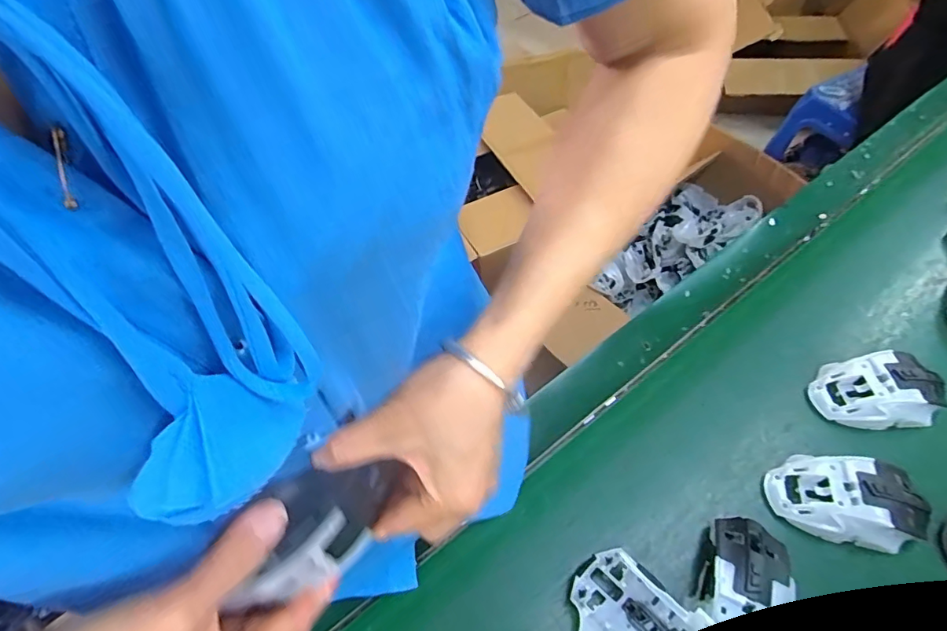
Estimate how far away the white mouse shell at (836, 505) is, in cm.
39.6
